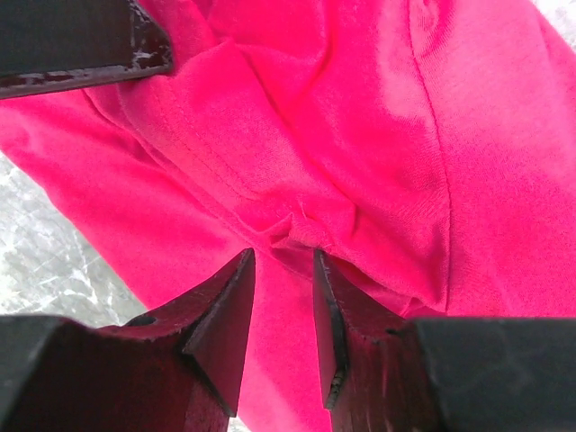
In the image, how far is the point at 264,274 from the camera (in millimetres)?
171

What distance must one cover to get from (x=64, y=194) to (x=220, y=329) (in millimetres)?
155

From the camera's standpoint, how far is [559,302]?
129mm

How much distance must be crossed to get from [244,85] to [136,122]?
42mm

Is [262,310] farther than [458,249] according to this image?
Yes

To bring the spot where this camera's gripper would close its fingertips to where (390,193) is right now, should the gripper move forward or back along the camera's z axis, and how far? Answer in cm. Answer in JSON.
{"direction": "back", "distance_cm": 2.0}

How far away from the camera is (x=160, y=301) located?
193mm

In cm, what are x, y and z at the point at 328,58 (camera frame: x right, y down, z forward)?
(1.3, -5.8, 13.2)

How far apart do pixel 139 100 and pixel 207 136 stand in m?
0.03

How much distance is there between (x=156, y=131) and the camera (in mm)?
128

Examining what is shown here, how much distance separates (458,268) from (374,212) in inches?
1.41

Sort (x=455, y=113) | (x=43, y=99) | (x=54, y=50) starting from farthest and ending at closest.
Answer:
(x=43, y=99) > (x=455, y=113) > (x=54, y=50)

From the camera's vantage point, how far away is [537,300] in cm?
12.9

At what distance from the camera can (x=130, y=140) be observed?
16.9 cm

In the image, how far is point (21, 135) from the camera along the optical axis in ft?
0.60

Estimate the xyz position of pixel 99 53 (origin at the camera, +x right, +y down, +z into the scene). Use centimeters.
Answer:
(-5.5, -4.5, 9.8)

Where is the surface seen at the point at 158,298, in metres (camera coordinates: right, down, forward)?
(-0.075, 0.046, 0.194)

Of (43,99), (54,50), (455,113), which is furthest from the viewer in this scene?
(43,99)

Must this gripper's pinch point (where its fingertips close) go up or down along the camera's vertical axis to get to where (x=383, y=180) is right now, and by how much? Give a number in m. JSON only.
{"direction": "up", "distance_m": 0.031}

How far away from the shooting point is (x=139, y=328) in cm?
6.9

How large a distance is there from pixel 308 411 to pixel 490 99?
16.7 cm

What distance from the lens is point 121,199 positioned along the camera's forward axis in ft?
0.61

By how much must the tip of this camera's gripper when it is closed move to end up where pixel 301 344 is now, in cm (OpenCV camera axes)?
(0.9, 4.6, 2.7)

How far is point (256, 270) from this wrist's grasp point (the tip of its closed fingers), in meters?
0.03

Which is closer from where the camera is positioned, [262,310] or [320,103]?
[320,103]
